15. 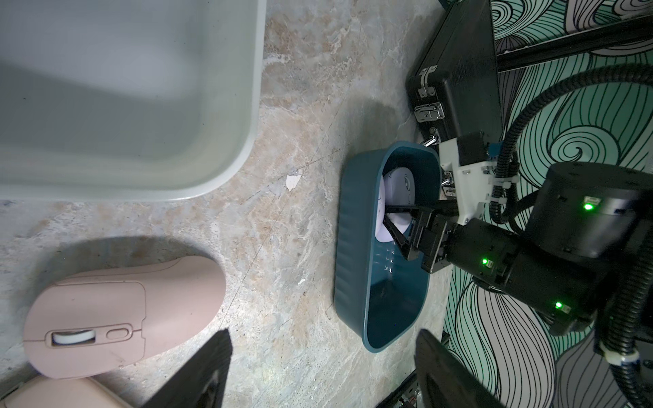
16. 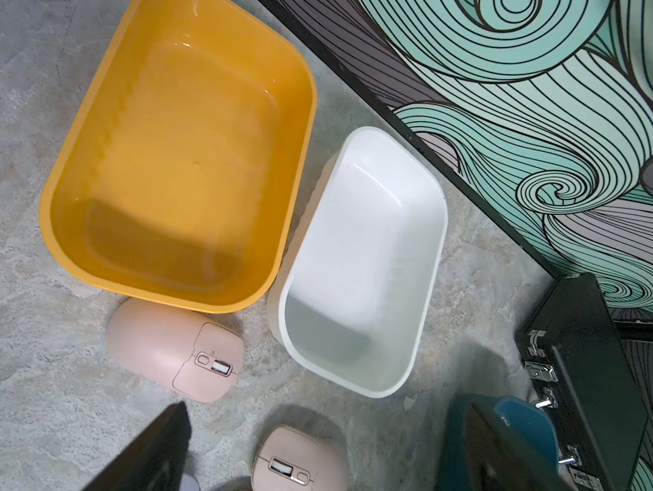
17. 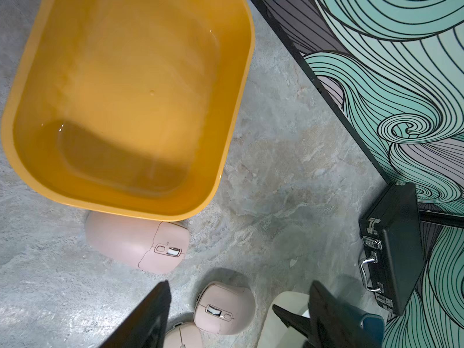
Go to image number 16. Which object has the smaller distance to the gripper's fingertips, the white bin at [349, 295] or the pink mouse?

the pink mouse

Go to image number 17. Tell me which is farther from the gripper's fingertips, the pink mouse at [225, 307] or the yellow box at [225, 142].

the pink mouse

